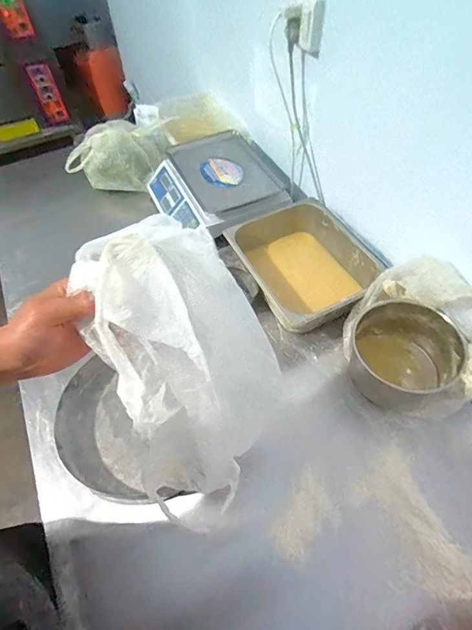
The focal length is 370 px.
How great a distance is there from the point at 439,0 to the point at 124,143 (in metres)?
0.784

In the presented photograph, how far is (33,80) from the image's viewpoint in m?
2.246

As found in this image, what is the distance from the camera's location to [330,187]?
36.71 inches

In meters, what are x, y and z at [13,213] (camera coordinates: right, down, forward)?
(-0.811, -0.370, 1.341)

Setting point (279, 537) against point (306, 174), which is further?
point (306, 174)

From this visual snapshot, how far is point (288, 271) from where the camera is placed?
104.3 cm

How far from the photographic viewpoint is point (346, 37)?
748 mm

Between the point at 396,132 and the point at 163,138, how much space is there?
2.321 feet

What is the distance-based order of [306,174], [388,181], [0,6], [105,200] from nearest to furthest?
[388,181], [306,174], [105,200], [0,6]

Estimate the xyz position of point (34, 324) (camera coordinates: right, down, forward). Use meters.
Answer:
(-0.182, 0.008, 0.333)

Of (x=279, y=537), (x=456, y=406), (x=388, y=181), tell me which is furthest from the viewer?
(x=388, y=181)

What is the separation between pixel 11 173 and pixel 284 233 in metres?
0.917

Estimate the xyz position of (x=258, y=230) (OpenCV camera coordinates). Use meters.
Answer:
(0.058, -0.220, 0.957)

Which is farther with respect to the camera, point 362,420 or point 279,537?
point 362,420

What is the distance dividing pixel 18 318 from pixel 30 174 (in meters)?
1.039

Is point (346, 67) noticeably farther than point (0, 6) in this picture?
No

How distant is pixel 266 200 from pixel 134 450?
2.149ft

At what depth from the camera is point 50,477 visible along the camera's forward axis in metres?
0.676

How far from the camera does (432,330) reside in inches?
28.98

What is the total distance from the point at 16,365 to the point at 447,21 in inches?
36.62

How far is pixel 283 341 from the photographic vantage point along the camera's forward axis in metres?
0.812

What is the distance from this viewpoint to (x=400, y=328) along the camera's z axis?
0.759 m

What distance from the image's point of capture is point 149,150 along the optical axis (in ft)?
3.803
